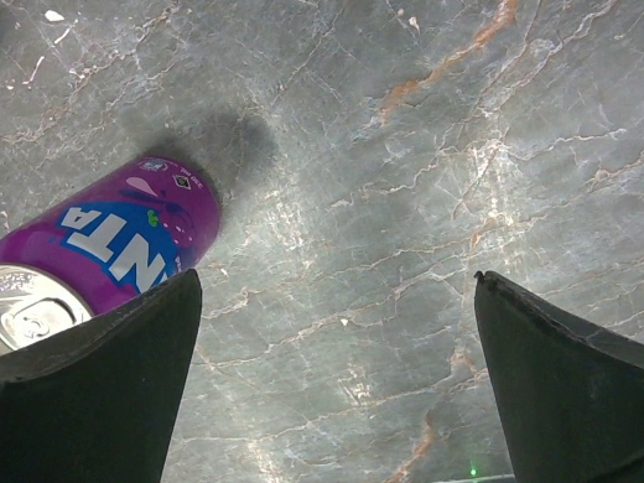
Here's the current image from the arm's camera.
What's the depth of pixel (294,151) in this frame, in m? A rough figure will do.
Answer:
0.26
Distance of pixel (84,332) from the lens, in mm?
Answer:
100
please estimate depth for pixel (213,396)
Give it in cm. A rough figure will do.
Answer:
35
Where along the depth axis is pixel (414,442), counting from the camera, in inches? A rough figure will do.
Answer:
13
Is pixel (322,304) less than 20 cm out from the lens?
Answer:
Nope
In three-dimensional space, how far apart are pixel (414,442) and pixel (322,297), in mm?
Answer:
132
